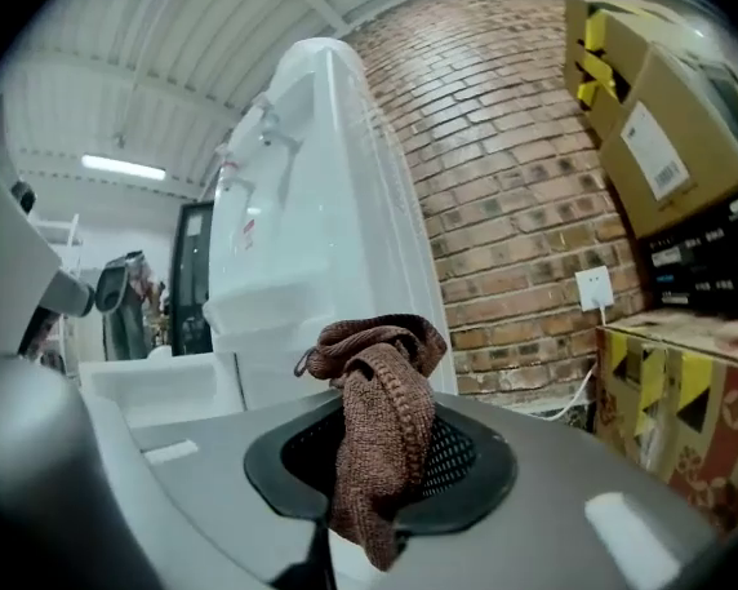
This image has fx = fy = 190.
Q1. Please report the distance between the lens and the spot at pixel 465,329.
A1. Around 45.4 cm.

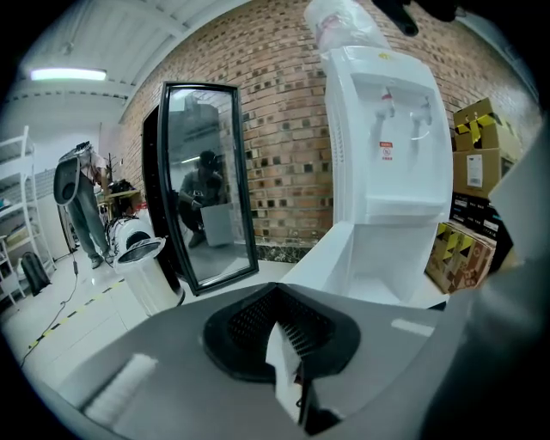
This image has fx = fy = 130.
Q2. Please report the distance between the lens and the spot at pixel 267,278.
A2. Around 68.4 cm.

